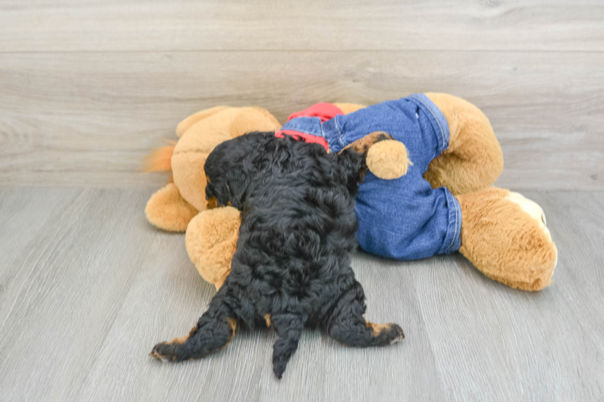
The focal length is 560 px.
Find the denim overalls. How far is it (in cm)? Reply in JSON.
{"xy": [407, 195], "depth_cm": 60.7}
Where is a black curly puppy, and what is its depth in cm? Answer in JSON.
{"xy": [285, 249], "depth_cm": 51.9}
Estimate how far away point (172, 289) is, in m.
0.619
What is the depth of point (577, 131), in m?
0.756
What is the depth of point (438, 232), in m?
0.625
